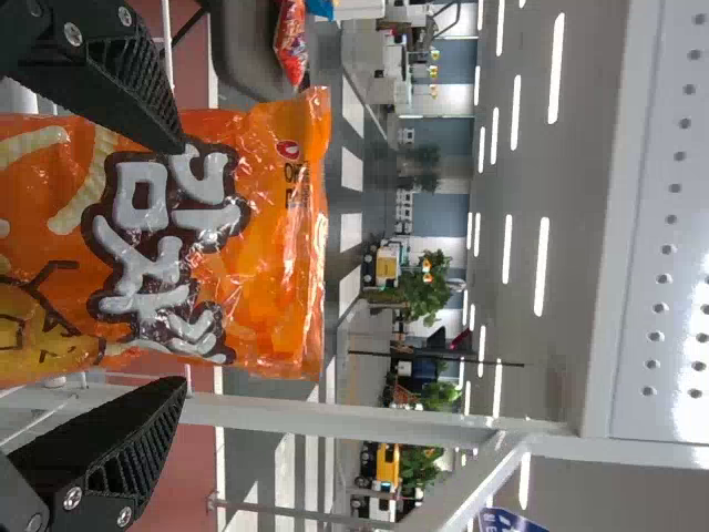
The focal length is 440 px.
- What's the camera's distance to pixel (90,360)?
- 19.7 cm
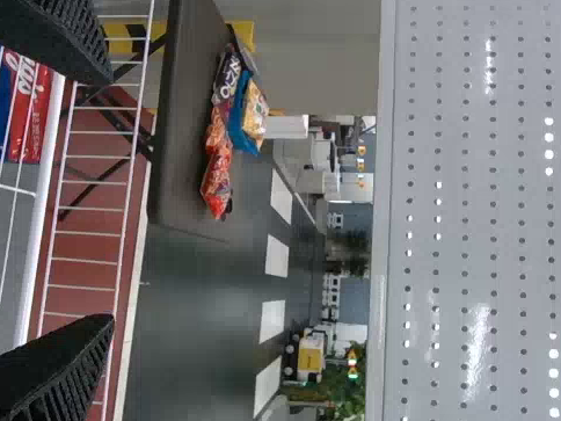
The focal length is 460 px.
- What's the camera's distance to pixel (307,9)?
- 176.6 cm
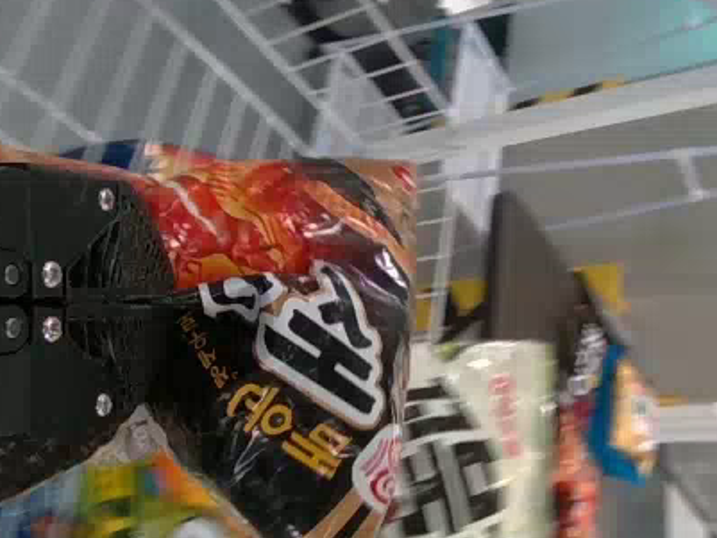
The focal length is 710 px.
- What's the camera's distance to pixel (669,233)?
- 165.7 cm
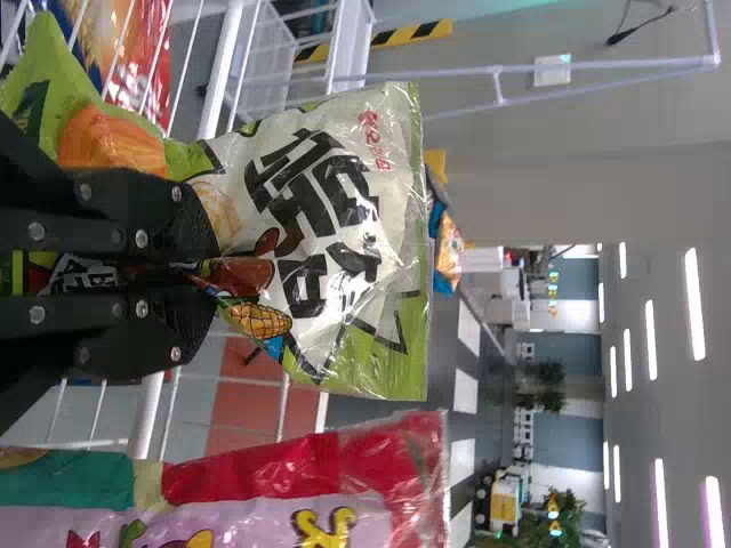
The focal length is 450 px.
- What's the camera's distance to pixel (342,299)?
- 16.3 cm
